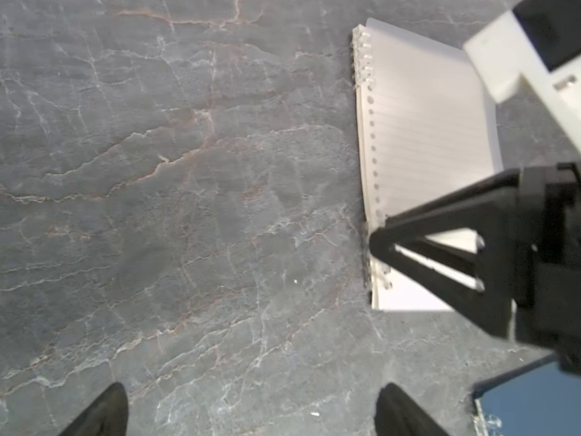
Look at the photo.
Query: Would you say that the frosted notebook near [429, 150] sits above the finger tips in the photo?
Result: Yes.
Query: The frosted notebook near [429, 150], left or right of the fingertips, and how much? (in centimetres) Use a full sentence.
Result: Measured left/right from the fingertips, the frosted notebook near [429, 150] sits 15 centimetres to the right.
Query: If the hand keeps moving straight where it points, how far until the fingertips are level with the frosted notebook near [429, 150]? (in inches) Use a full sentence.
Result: The remaining forward travel before the fingers are even with the frosted notebook near [429, 150] is 8 inches.
